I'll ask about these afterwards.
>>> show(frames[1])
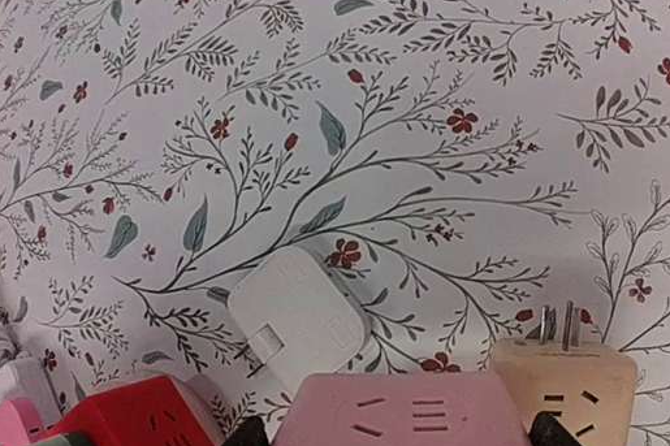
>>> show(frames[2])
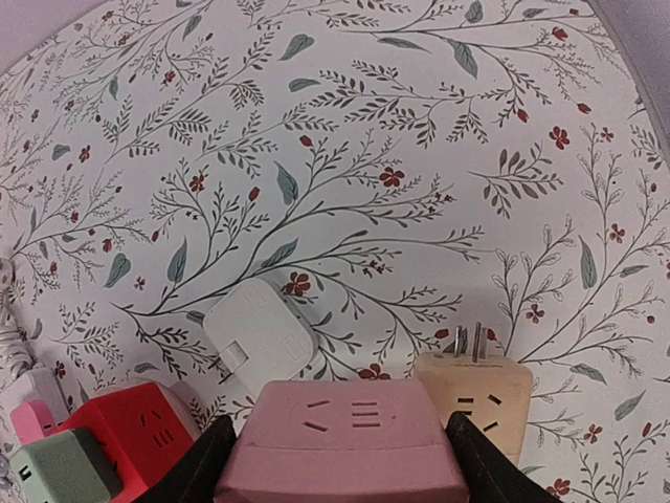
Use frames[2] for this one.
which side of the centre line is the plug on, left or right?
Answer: right
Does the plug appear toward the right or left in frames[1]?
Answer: right
